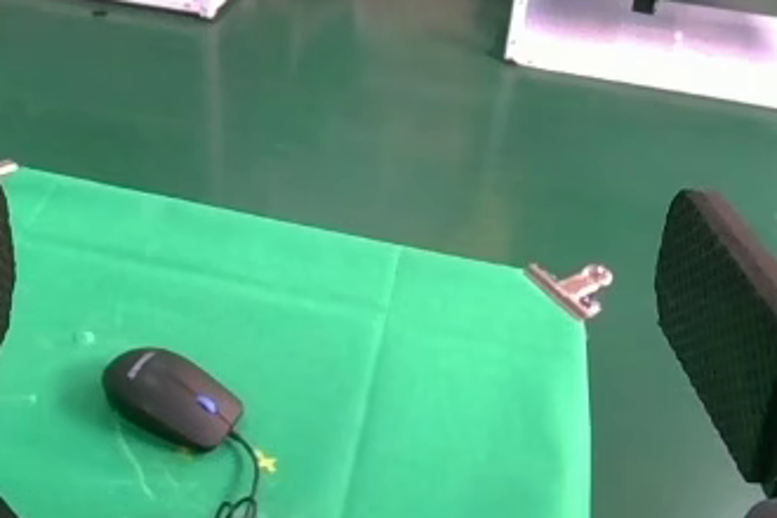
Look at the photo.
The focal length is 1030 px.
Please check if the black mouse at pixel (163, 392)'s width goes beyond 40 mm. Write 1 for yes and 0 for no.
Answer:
1
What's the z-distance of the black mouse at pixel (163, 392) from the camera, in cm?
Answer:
70.5
